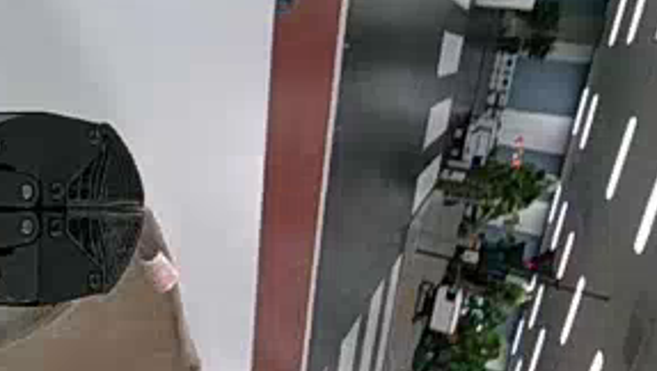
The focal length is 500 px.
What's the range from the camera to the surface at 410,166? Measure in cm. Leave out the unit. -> 603.9
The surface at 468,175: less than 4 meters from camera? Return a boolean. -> False
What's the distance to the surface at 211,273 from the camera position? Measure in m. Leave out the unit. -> 0.459
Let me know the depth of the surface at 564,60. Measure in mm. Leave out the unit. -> 12997
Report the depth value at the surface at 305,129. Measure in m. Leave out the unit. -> 2.769
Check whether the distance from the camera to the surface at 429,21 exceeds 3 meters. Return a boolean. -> True
